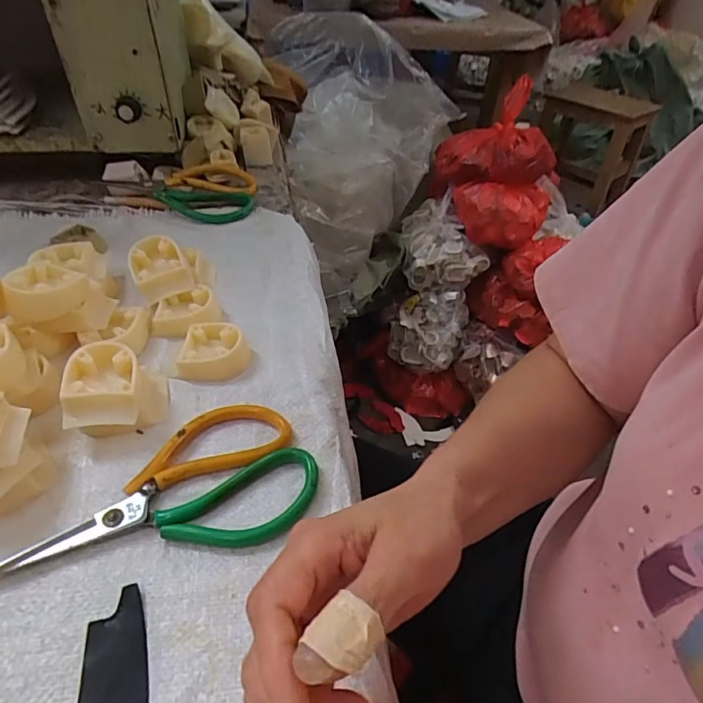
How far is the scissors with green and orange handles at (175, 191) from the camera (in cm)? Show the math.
Endpoints: (110, 197), (257, 190)
Actual size ≈ 16.7 cm
Size in pixels = √((257 - 110)² + (197 - 190)²) = 147 px
Focal length ≈ 500 px
Distance = focal length · actual size / size in pixels = 500 · 16.7 / 147 = 56.8 cm
